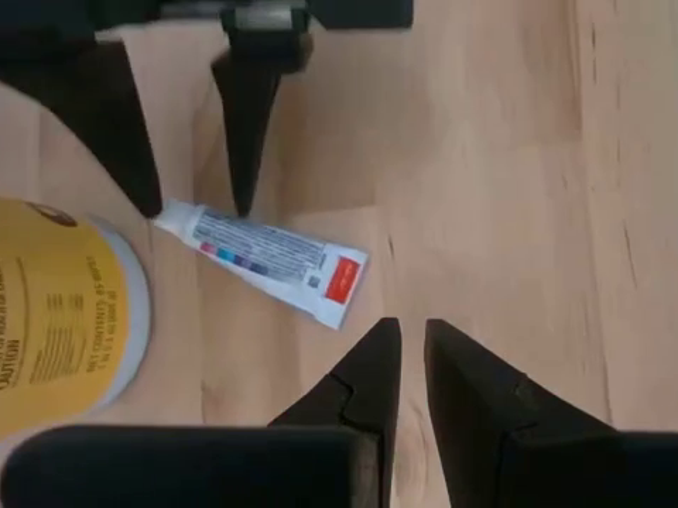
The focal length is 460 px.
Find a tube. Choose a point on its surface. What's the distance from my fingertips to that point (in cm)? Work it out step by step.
Where the fingertips would meet: at (421, 334), depth ~ 10.9 cm
Tube: at (305, 270), depth ~ 20.7 cm
Ahead = object depth - fingertip depth = 20.7 - 10.9 = 9.8 cm
Right of the fingertips ~ -4.2 cm
Down from the fingertips ~ -1.2 cm
Straight-line distance = sqrt(ahead**2 + right**2 + down**2) = sqrt(9.8**2 + (-4.2)**2 + (-1.2)**2) = 10.7 cm
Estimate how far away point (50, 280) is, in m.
0.175
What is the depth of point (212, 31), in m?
0.235
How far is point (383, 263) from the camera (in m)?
0.210
